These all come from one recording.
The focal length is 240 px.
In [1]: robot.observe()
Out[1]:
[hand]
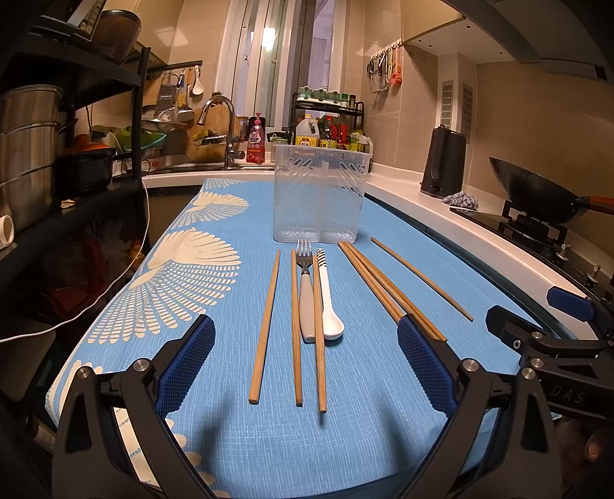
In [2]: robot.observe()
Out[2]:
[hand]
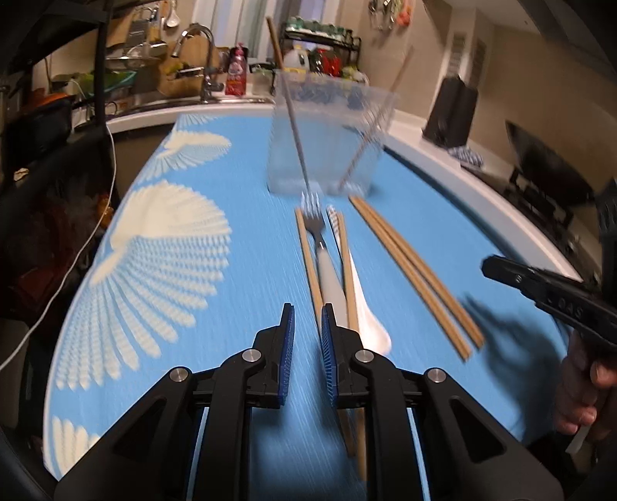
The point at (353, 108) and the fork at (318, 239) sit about 16.2 cm from each other.
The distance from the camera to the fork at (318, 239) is 22.7 cm.
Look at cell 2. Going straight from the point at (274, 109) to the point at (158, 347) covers 25.0 cm.
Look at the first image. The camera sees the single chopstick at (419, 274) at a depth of 30.8 cm.
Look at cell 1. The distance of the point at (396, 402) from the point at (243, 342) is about 13.1 cm.
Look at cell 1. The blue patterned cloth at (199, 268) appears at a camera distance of 27.9 cm.
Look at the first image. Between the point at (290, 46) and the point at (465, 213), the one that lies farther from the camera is the point at (290, 46).
